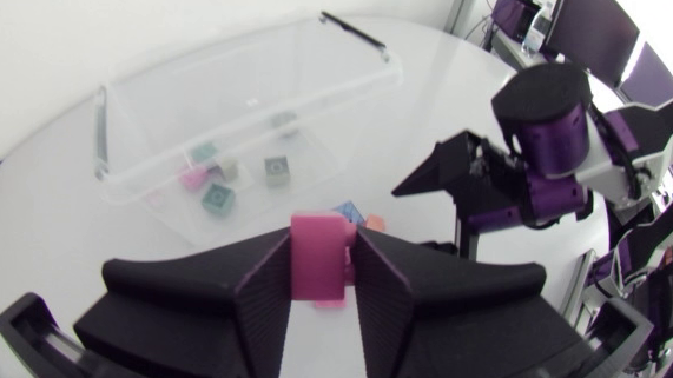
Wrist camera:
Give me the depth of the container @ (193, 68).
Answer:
25.9 cm.
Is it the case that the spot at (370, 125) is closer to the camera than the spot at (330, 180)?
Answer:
No.
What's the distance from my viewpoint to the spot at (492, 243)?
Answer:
33.9 cm.
